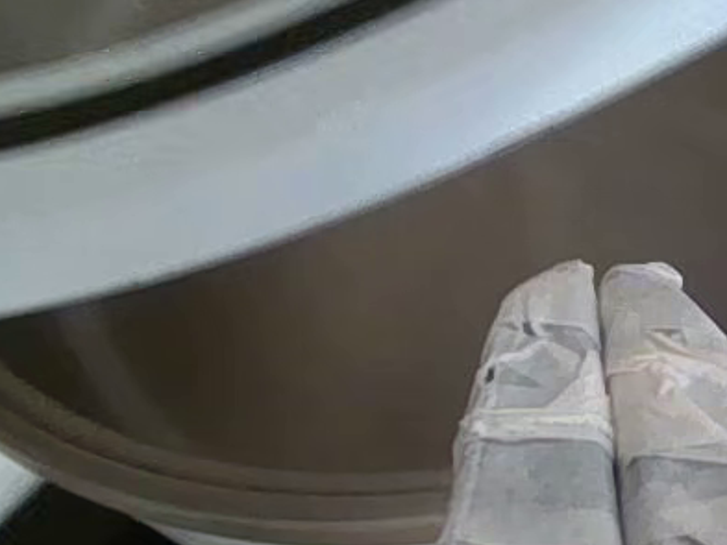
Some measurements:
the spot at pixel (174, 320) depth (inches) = 13.6
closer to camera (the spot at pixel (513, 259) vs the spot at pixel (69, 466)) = spot at pixel (69, 466)
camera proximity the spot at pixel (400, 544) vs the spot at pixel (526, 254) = spot at pixel (400, 544)
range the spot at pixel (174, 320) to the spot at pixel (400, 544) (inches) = 6.2
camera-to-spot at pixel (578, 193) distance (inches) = 14.0
